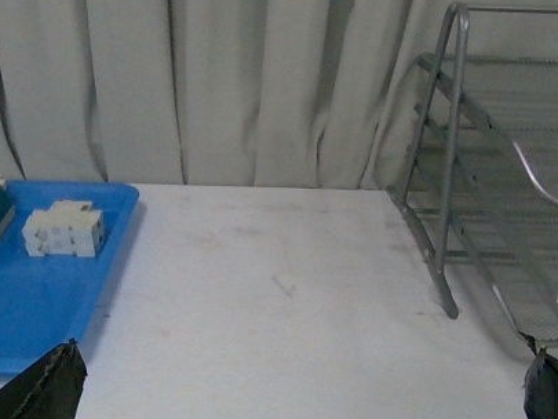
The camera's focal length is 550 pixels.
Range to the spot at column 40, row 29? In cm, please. approximately 61.4 centimetres
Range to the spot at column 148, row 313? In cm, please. approximately 50.8 centimetres
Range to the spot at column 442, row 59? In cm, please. approximately 58.7 centimetres
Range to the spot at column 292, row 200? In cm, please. approximately 73.2 centimetres
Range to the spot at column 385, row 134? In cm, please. approximately 71.0 centimetres
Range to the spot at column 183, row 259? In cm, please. approximately 59.3 centimetres
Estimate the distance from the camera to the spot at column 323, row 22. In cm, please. approximately 62.4 centimetres
